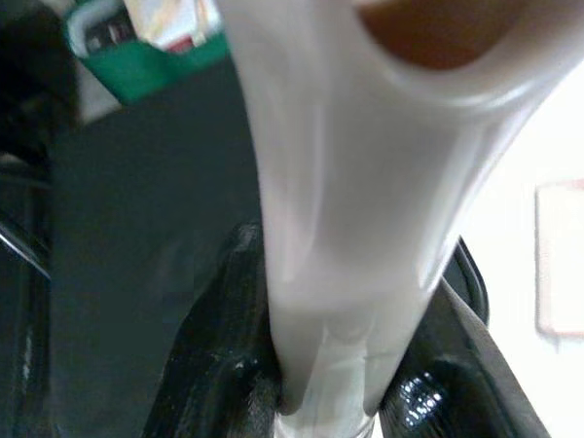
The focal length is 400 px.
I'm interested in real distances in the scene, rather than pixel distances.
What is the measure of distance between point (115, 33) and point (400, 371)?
87.1cm

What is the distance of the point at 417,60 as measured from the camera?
57 millimetres

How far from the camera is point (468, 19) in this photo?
0.187 ft

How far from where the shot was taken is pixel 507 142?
2.37 inches

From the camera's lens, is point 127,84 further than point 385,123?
Yes

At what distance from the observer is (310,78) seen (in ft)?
0.174

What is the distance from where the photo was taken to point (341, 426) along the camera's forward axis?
2.98 inches

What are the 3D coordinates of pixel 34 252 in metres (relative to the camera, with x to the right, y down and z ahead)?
(-0.289, 0.038, 0.444)

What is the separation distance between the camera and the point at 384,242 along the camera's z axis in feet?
0.198

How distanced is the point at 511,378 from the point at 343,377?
25mm

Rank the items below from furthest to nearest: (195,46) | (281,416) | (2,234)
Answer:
(195,46) → (2,234) → (281,416)

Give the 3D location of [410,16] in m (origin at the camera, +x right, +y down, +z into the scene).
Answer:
(0.017, -0.029, 0.056)

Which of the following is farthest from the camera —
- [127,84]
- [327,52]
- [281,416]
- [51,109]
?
[51,109]

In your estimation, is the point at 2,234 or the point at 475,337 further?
the point at 2,234

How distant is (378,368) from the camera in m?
0.063

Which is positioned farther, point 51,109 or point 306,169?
point 51,109

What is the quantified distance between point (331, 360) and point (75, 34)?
0.957 m

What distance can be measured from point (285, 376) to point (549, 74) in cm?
6.2

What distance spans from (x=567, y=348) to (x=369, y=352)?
0.690m

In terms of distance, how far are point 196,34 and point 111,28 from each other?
213 millimetres

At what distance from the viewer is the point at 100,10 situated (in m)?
0.793

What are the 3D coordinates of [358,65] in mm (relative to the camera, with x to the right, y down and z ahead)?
(9, -20, 51)

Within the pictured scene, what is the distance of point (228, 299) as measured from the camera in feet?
0.209
